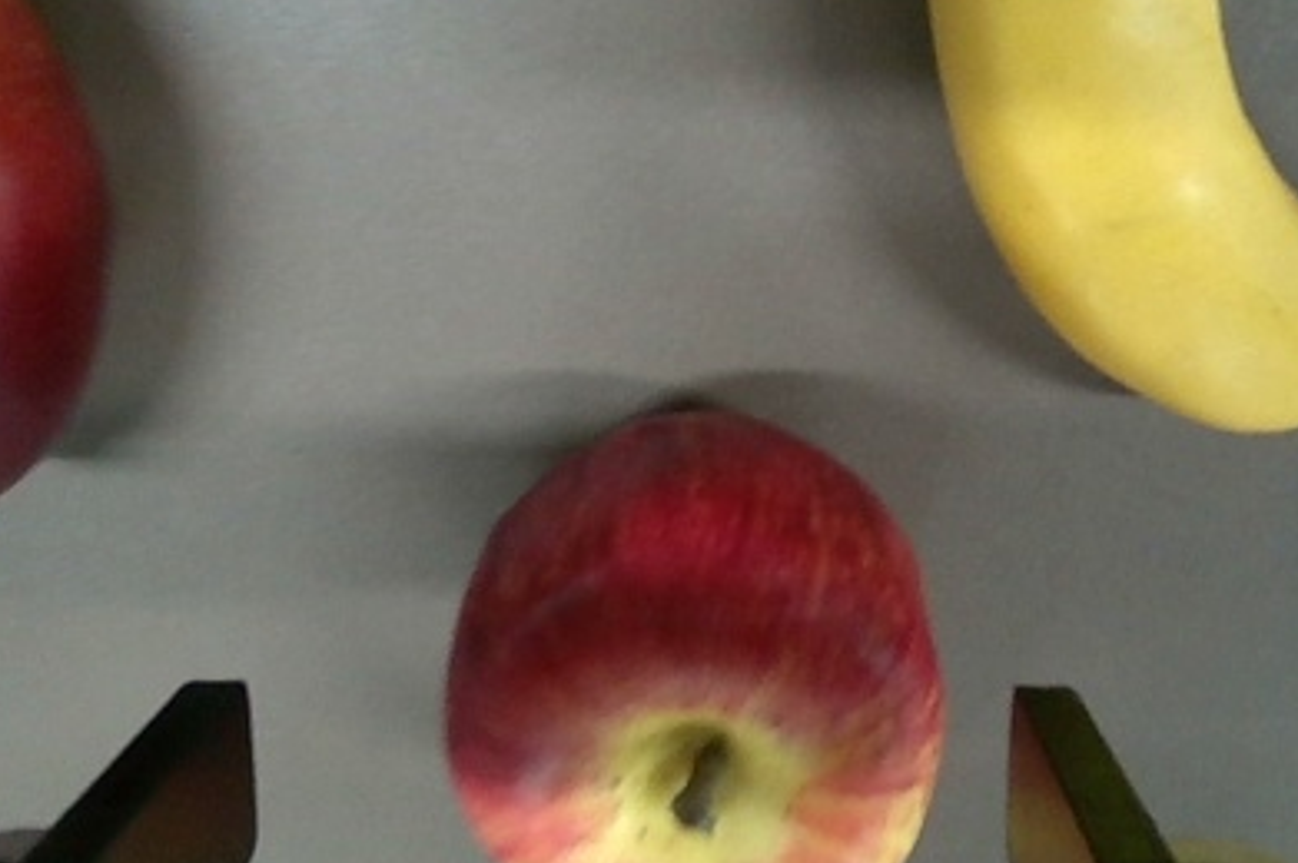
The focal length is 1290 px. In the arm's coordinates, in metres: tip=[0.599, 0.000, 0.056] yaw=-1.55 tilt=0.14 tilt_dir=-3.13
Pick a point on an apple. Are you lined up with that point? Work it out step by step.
Apple: pixel (695, 678)
Going straight down, the gripper lands at: (630, 756)
Gap right in the image: about 0.008 m
Gap up in the image: about 0.012 m
Image right, in the arm's axes = (cos(yaw), sin(yaw)) = (cos(-1.55), sin(-1.55)) = (0.021, -1.000)
Image up, in the arm's axes = (-sin(yaw), cos(yaw)) = (1.000, 0.021)
Move = gap right * image right + gap up * image up = 0.008 * (0.021, -1.000) + 0.012 * (1.000, 0.021) = (0.012, -0.008) m
Goal = tip + move = (0.599, 0.000) + (0.012, -0.008) = (0.611, -0.008) m
Distance to move = sqrt(0.012^2 + (-0.008)^2) = 0.014 m
Lined up (within 0.02 m)? 0.014 < 0.02, so yes
